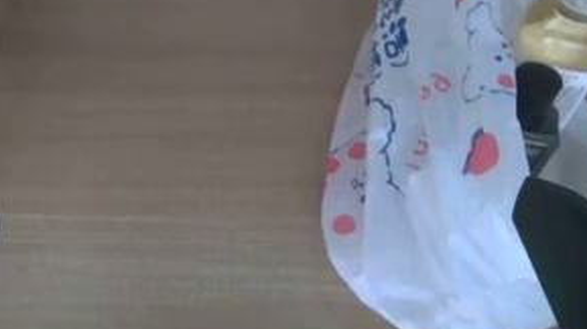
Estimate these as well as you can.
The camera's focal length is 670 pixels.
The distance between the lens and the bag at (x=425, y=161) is 46.9 centimetres.
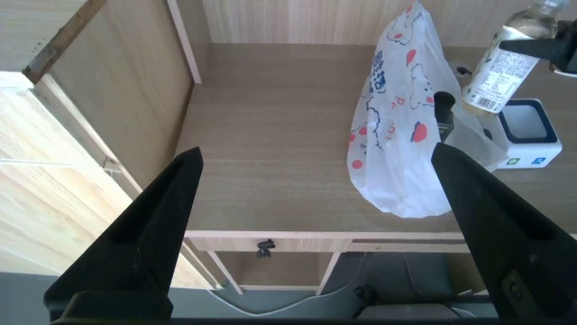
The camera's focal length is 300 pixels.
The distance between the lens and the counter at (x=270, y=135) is 55.8 centimetres.
